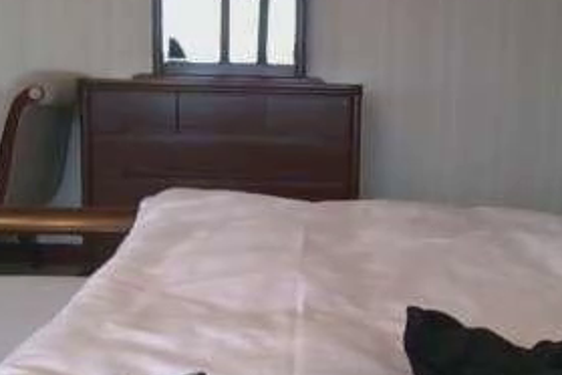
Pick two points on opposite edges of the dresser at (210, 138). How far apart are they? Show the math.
True size ≈ 113.2 cm
Edge pixels: (83, 144), (358, 133)
Size in the image = sqrt((358 - 83)^2 + (144 - 133)^2) = 275 px
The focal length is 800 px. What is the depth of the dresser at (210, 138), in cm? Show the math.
Depth = focal length * true size / size in the image = 800 * 113.2 / 275 = 329.3 cm
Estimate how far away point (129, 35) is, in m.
3.655
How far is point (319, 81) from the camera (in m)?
3.387
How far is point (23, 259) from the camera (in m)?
3.587
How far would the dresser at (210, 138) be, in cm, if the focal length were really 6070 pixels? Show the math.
Depth = focal length * true size / size in the image = 6070 * 113.2 / 275 = 2498.6 cm
